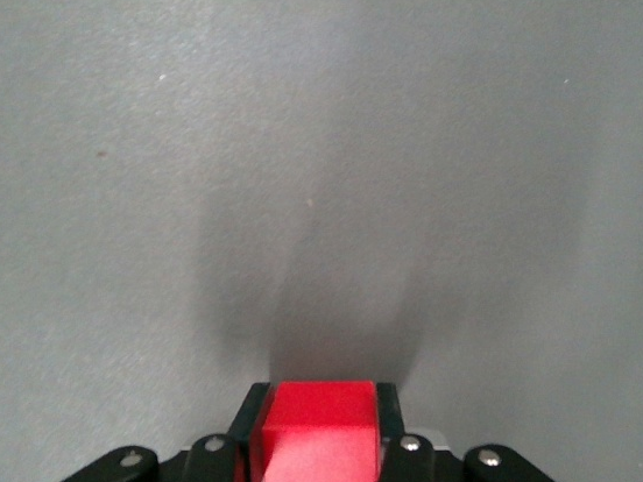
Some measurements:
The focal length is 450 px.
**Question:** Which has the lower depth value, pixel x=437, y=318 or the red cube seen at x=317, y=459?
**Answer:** The red cube seen at x=317, y=459 is in front.

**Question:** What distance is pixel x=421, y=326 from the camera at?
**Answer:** Looks like 0.170 metres.

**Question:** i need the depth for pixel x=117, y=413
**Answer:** I'd say 0.162 metres.

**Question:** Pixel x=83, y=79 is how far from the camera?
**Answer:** Roughly 0.157 metres from the viewpoint.

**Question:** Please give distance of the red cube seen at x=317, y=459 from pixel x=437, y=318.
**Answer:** It's about 0.069 metres.

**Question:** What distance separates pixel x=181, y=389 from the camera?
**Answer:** It's 0.163 metres away.

